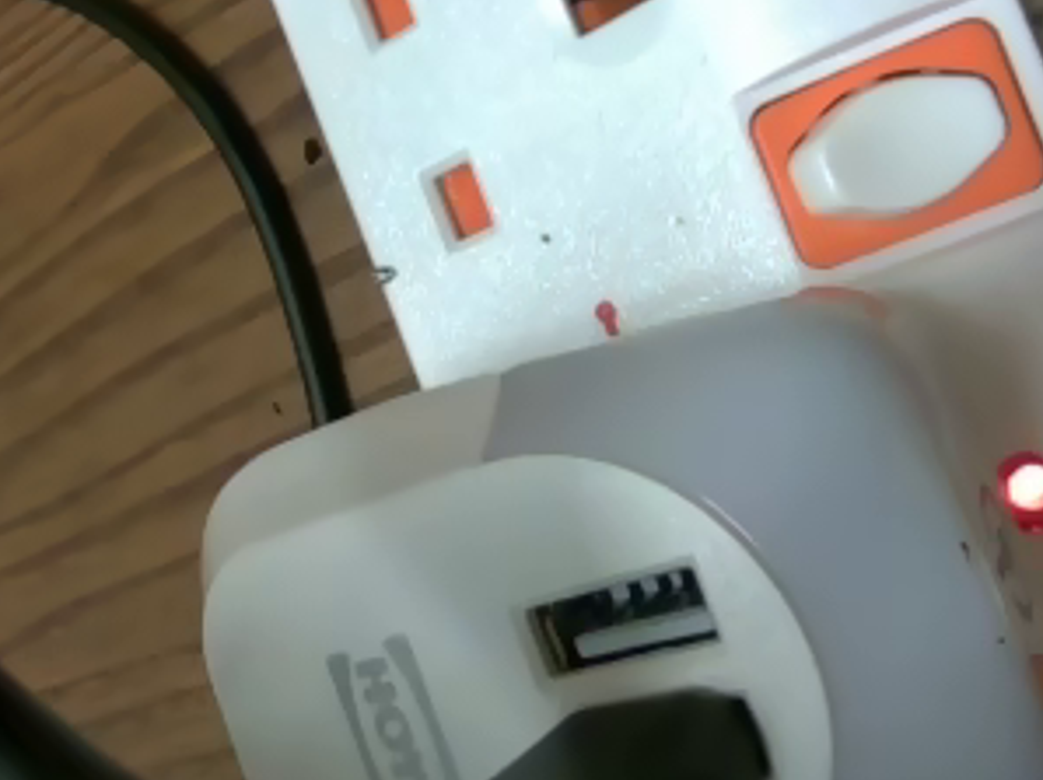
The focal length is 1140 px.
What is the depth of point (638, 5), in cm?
10.4
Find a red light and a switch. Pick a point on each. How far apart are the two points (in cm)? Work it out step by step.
Red light: pixel (1030, 480), depth ≈ 9.5 cm
Switch: pixel (908, 138), depth ≈ 9.6 cm
Difference in the image plane ≈ 3.1 cm
Depth difference = 9.6 − 9.5 = 0.1 cm
Distance = √(difference in the image plane² + depth difference²) = √(3.1² + 0.1²) = 3.1 cm
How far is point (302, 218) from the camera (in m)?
0.158
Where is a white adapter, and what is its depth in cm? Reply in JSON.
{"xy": [659, 512], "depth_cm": 7.4}
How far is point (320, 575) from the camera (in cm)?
9.0
